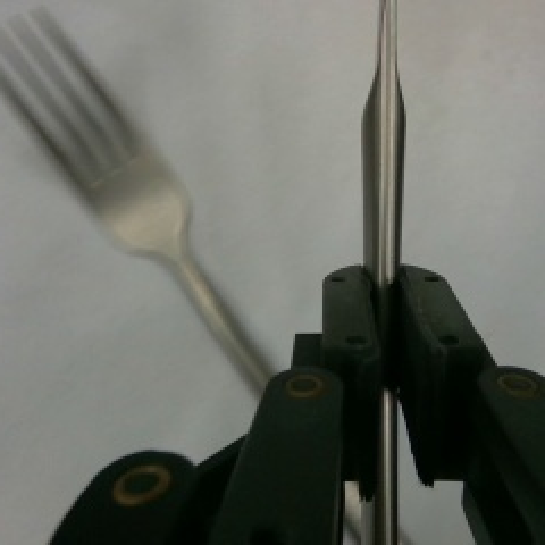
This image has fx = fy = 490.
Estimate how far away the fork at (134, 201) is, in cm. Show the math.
Real span ≈ 2.3 cm
Edge pixels: (104, 225), (171, 173)
Apparent span = √((171 - 104)² + (225 - 173)²) = 85 px
Depth = focal length · real span / apparent span = 490 · 2.3 / 85 = 13.3 cm
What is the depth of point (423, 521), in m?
0.15
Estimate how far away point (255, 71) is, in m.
0.15
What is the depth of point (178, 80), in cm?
14.2
